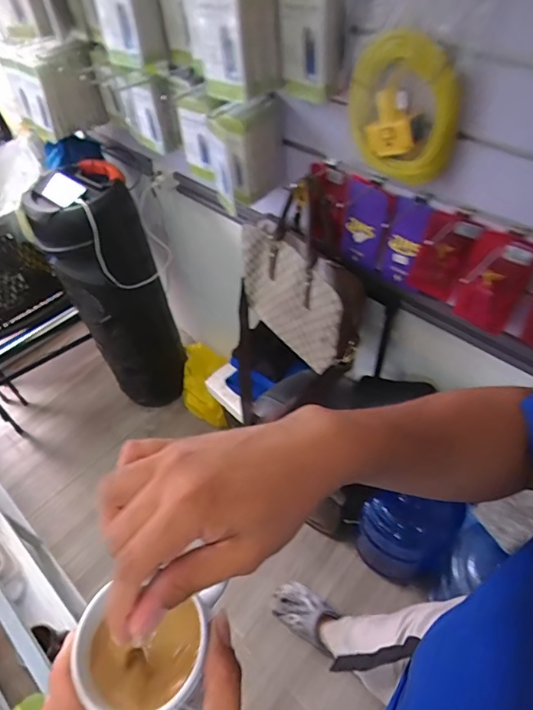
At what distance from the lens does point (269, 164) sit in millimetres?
887

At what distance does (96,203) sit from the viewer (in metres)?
1.081

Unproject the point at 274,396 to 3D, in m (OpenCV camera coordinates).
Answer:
(0.021, 0.107, 1.152)

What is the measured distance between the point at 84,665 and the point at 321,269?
71.0cm

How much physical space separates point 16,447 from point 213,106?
4.753 ft

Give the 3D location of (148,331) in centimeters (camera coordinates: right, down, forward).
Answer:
(-39.1, -7.7, 148.0)

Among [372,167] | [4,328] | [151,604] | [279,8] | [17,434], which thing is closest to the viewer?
[151,604]

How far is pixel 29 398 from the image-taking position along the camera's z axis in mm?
1785

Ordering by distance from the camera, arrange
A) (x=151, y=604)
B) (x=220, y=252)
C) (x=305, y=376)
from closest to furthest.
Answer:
(x=151, y=604) → (x=305, y=376) → (x=220, y=252)

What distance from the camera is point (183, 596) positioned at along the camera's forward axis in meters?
0.233

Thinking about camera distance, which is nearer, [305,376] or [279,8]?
[279,8]

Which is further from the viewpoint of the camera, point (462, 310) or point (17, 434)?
point (17, 434)

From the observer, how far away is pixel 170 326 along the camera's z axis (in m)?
1.569

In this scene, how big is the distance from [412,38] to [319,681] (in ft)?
4.530

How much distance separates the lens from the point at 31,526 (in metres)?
1.540

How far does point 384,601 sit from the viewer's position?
1328 millimetres

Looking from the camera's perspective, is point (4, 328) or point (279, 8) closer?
point (279, 8)

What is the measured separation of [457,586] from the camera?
3.376 ft

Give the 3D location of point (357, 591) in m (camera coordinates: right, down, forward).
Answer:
(0.270, 0.705, 1.333)

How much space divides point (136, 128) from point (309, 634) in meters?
1.333

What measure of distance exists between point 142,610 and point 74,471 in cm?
160.8

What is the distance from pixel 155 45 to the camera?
814 mm

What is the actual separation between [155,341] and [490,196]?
110.7 centimetres
